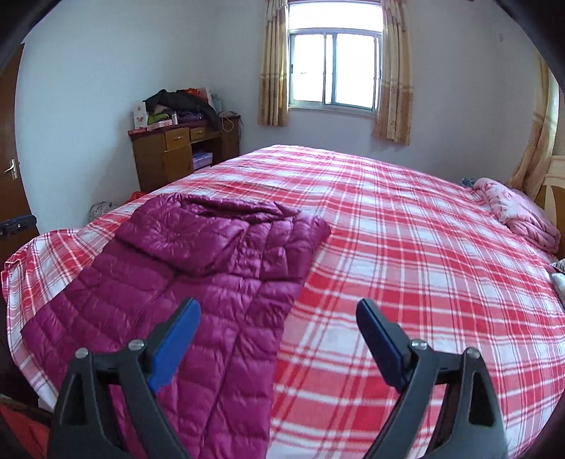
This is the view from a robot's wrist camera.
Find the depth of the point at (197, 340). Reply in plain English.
The point at (197, 340) lies at roughly 0.24 m from the camera.
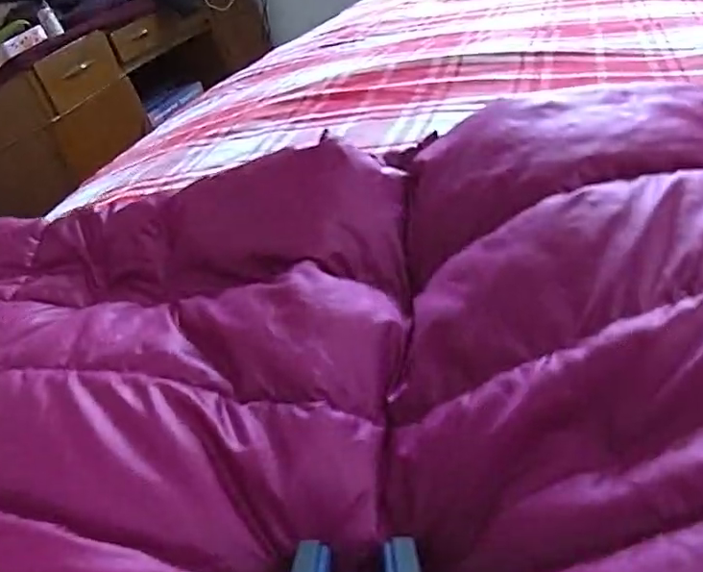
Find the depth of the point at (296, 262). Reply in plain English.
The point at (296, 262) lies at roughly 0.16 m from the camera.
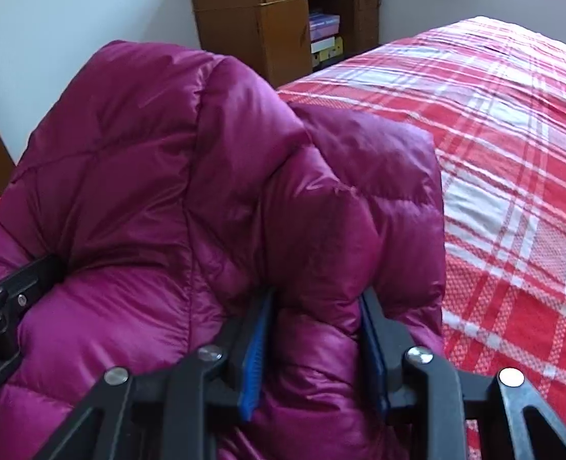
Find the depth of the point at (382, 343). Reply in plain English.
The point at (382, 343) lies at roughly 0.09 m from the camera.
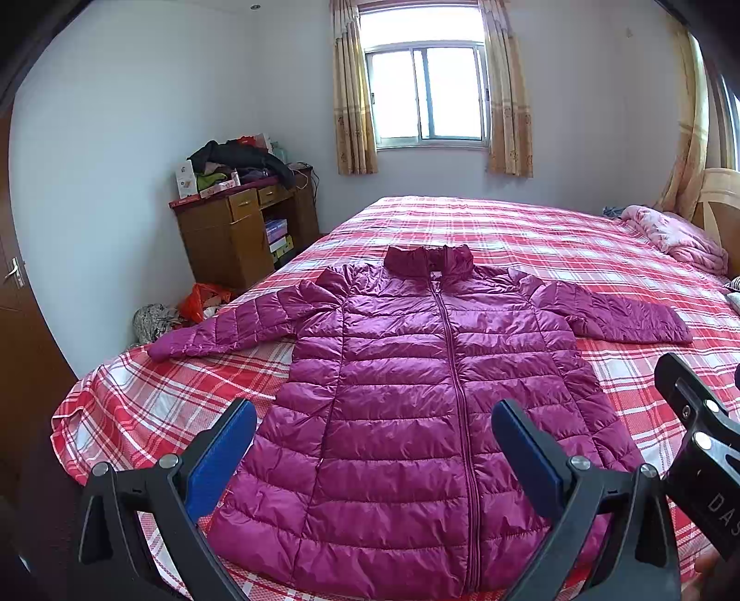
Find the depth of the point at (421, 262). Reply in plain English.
The point at (421, 262) lies at roughly 0.59 m from the camera.
